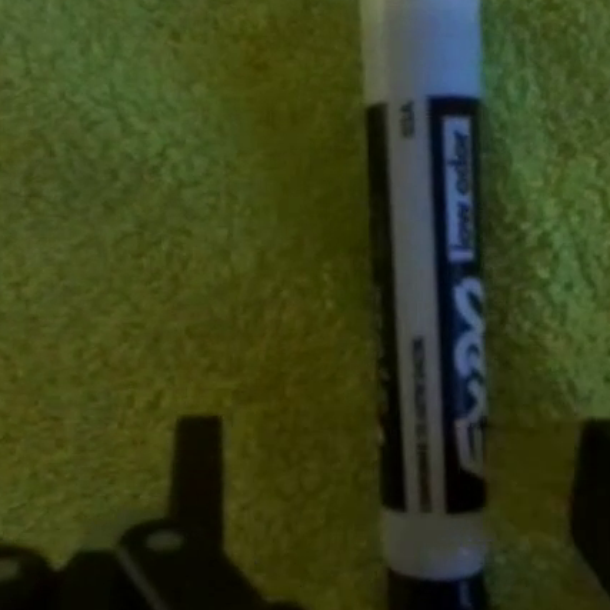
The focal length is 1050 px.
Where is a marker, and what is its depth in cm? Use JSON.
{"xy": [432, 295], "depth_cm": 16.8}
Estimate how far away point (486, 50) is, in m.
0.18
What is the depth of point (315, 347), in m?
0.19
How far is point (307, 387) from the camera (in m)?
0.19
